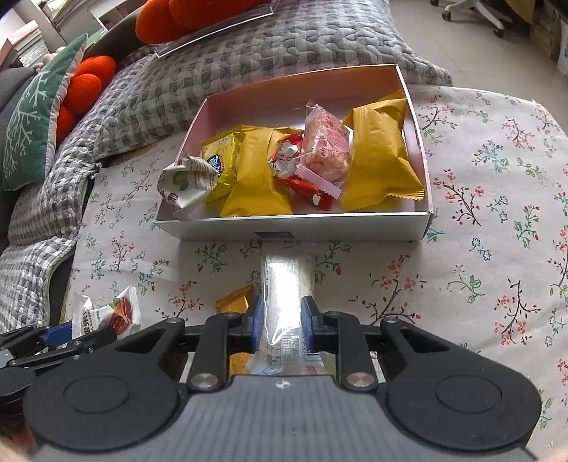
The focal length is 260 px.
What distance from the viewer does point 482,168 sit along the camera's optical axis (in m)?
0.205

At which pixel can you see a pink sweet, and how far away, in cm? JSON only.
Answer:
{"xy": [327, 142], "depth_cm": 20.2}

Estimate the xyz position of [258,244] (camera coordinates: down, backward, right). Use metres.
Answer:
(0.002, -0.253, -0.023)

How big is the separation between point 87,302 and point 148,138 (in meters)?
0.303

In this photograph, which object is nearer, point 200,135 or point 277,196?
point 277,196

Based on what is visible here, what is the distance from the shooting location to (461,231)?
0.632 feet

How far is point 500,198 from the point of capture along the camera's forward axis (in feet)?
0.621

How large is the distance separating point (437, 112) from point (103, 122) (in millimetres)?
545

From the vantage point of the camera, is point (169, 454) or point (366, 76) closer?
point (169, 454)

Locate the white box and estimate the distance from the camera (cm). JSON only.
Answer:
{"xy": [355, 227], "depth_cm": 19.6}

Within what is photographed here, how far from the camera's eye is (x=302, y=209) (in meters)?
0.238

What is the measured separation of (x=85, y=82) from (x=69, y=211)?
38.1 centimetres

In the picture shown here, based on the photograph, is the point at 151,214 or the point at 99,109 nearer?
the point at 151,214

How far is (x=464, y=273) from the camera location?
0.179m

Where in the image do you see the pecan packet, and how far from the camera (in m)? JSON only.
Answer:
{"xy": [107, 316], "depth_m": 0.193}

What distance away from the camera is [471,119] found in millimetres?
231

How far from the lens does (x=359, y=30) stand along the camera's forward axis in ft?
0.840

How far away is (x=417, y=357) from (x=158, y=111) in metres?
0.443

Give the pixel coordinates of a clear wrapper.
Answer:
(288, 274)

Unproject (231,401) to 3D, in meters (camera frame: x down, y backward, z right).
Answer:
(0.035, -0.050, -0.011)

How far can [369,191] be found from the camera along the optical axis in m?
0.198
